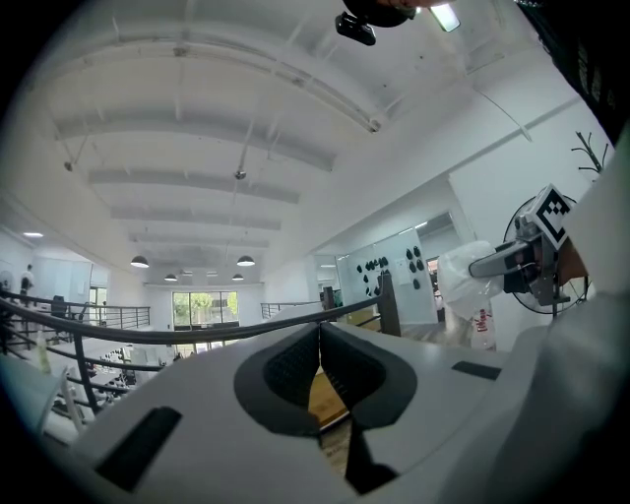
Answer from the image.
Operator: Let me know the depth of point (409, 145). Answer in feet. No need to be exact.
Robot: Point (409, 145) sits about 5 ft away.
Operator: Let me know the depth of point (301, 179). Answer in feet. No need to be exact.
Robot: Point (301, 179) sits about 11 ft away.
Operator: Let me know the depth of point (406, 247). Answer in feet. No need to be exact.
Robot: Point (406, 247) sits about 11 ft away.
Operator: Let me know the depth of point (295, 144). Answer in feet. No need to be exact.
Robot: Point (295, 144) sits about 8 ft away.
Operator: Let me know the depth of point (413, 141). Answer in feet. No need to be exact.
Robot: Point (413, 141) sits about 5 ft away.
Operator: Let me know the depth of point (231, 167). Answer in feet. No need to be exact.
Robot: Point (231, 167) sits about 8 ft away.
Operator: How far do you reckon point (295, 144) is from point (301, 179), in feet? No need to be exact.
Robot: It comes to 3 ft.
